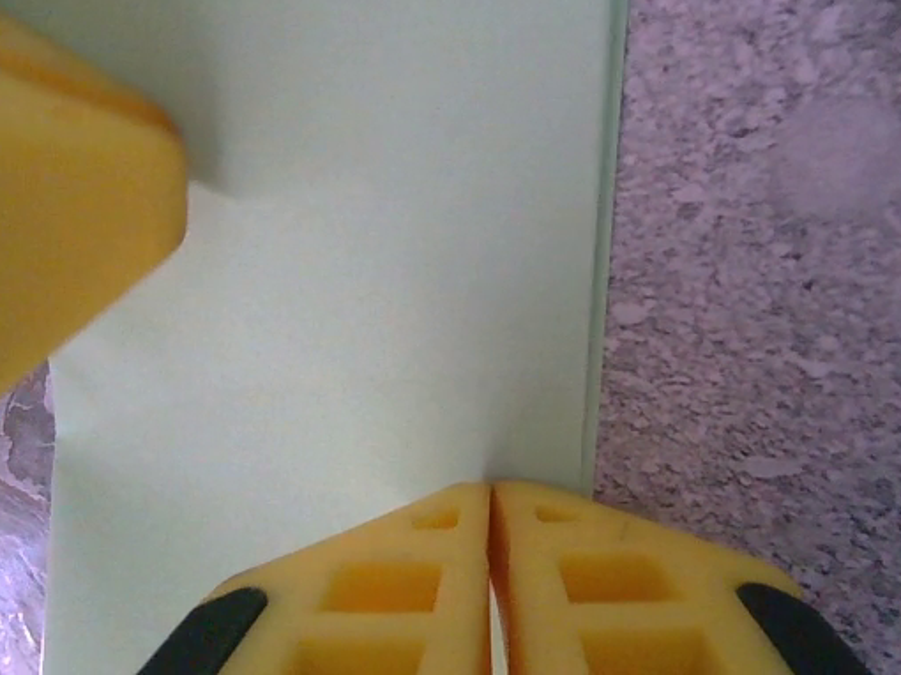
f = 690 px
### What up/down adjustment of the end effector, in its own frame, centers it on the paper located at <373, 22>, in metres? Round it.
It's 0.06 m up in the gripper's frame.

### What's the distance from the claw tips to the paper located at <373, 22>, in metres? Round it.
I estimate 0.07 m.

